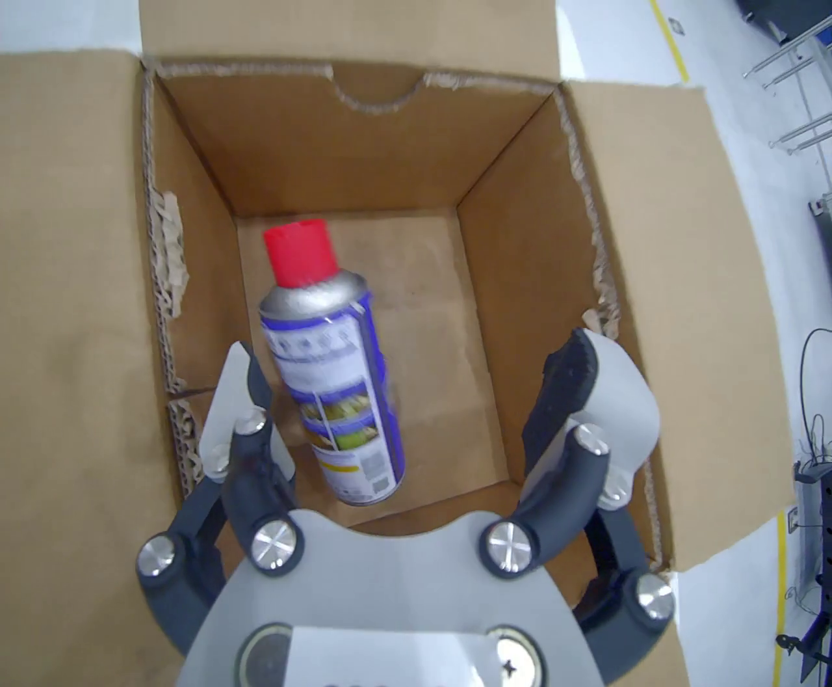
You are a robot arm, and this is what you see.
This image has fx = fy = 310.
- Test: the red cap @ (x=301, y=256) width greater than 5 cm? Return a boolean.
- False
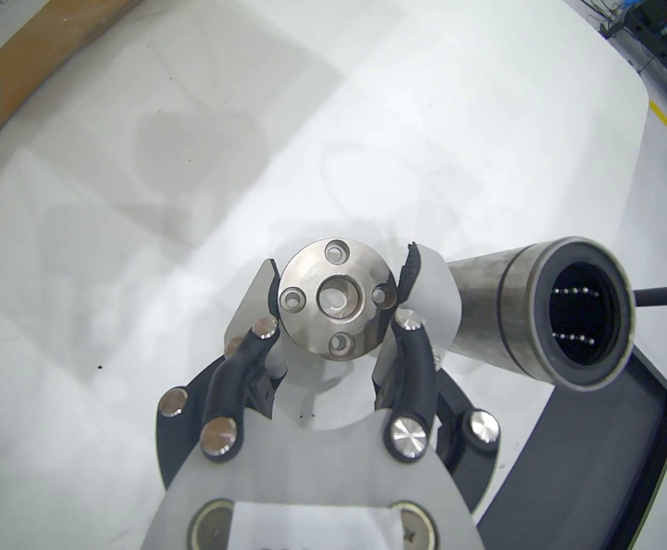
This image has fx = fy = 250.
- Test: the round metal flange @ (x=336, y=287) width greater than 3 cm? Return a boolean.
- True
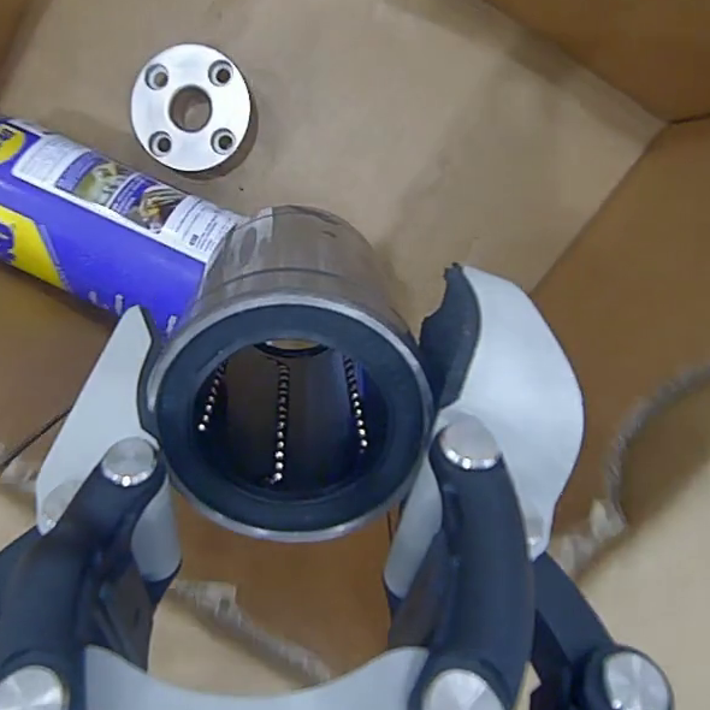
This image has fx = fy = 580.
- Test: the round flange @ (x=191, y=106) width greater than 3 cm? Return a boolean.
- True
